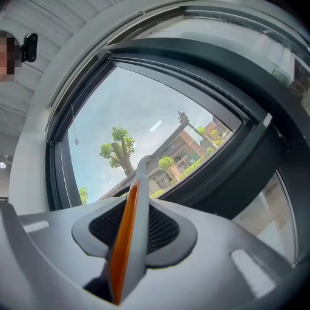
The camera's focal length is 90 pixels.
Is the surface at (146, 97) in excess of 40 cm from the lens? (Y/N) N.
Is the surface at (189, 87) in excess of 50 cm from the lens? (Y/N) N.
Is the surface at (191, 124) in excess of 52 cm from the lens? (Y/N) N.
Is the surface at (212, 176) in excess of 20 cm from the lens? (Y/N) N.
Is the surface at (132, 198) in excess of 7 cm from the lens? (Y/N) Y.
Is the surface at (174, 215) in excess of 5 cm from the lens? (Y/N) Y.
